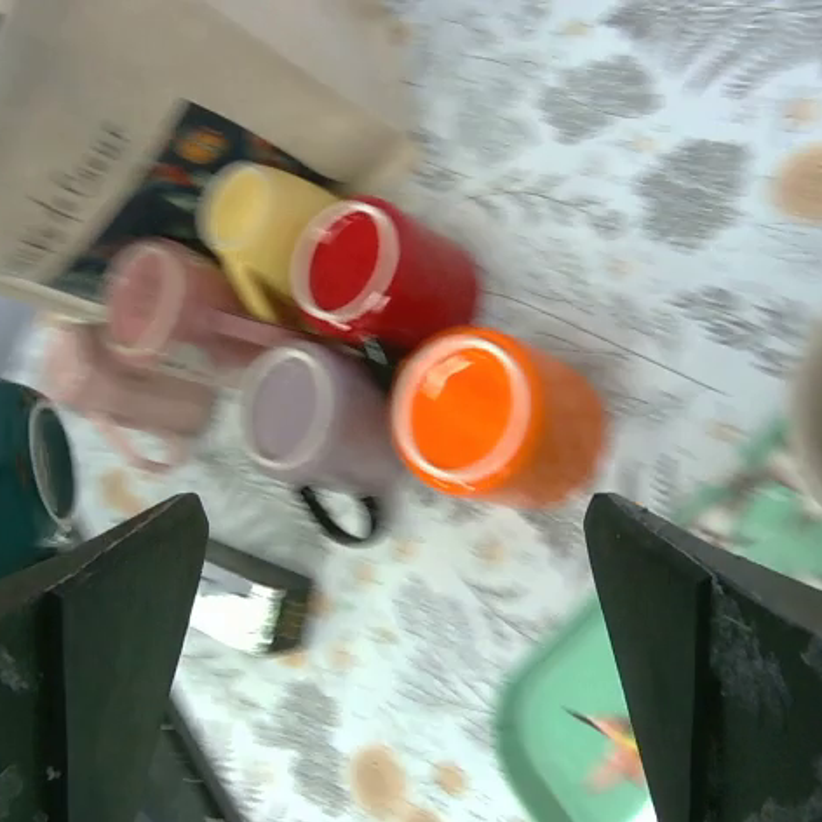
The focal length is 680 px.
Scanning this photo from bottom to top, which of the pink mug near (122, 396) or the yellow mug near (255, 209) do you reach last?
the yellow mug

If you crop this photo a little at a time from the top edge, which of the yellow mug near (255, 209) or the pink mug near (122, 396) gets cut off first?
the yellow mug

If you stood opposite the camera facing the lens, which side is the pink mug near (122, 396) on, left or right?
right

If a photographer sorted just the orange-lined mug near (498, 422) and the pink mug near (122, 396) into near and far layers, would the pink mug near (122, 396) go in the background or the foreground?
the background

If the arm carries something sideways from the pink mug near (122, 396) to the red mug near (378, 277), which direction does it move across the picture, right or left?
right

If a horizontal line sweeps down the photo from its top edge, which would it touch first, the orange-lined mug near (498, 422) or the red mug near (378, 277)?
the red mug

